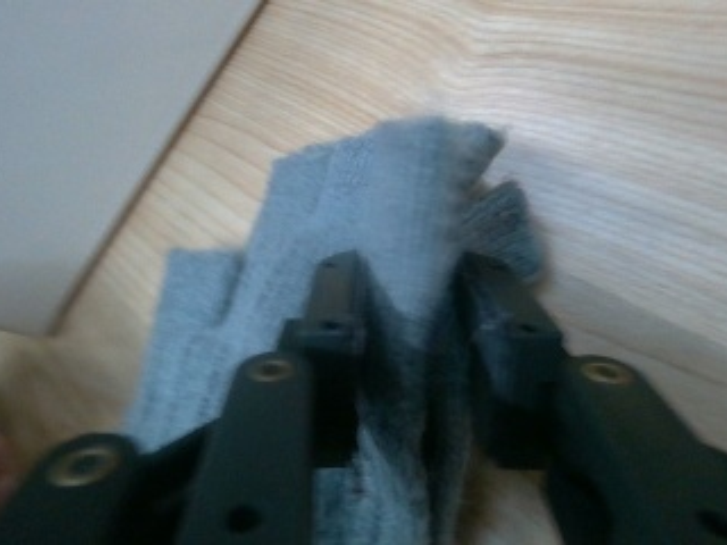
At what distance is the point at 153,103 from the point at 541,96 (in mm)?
140

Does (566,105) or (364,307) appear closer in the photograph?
(364,307)

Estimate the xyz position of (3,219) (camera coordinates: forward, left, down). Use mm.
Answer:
(168, 124, -18)

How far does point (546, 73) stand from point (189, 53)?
13.2 centimetres

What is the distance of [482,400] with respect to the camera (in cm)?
7.8

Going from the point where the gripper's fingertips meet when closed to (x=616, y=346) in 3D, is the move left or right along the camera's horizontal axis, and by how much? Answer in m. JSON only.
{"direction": "right", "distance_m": 0.045}

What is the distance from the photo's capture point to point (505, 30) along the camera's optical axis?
142 millimetres

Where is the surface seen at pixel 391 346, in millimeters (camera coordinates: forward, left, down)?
(90, -5, 13)

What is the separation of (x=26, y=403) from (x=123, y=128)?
0.114 m

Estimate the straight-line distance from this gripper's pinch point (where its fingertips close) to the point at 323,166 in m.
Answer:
0.047

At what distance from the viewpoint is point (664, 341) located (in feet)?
0.325

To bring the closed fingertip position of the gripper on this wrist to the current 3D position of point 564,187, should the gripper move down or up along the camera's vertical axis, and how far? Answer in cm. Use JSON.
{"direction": "up", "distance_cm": 2.7}

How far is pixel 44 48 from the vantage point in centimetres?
15.4

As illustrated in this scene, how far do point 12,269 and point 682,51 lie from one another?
0.715ft

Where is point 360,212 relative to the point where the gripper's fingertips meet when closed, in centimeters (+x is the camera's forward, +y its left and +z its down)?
(0.5, 0.9, -2.1)

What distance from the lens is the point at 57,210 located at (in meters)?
0.179

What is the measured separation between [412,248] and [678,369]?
0.188 ft

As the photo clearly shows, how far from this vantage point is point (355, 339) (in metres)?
0.077

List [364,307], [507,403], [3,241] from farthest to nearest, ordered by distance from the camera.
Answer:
[3,241]
[364,307]
[507,403]

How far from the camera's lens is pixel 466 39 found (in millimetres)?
147

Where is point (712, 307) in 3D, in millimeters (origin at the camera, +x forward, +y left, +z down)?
(97, -69, 7)

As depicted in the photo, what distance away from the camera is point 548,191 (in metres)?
0.119

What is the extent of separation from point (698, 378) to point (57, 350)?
0.689 feet

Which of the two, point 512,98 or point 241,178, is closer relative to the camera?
point 512,98

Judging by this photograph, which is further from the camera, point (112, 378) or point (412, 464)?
point (112, 378)

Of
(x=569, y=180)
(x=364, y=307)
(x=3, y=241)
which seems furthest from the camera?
(x=3, y=241)

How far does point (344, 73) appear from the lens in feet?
0.549
